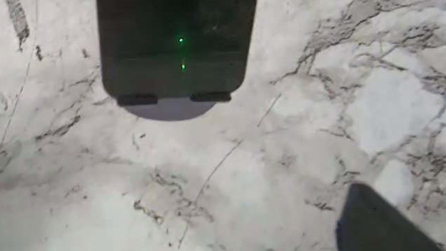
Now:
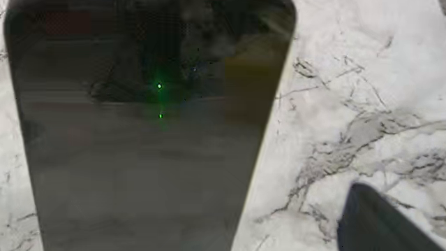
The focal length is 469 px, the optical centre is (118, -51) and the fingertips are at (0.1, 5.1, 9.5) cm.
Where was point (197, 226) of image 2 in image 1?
[217, 49]
